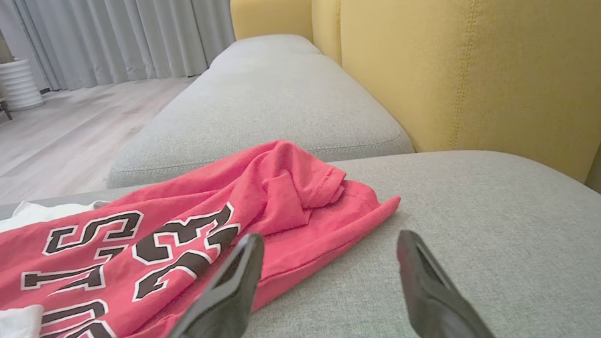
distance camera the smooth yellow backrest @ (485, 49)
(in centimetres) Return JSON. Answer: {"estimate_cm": 47.7}
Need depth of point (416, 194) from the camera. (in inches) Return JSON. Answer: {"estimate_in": 12.6}
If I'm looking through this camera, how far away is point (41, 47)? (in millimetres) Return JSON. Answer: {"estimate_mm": 3348}
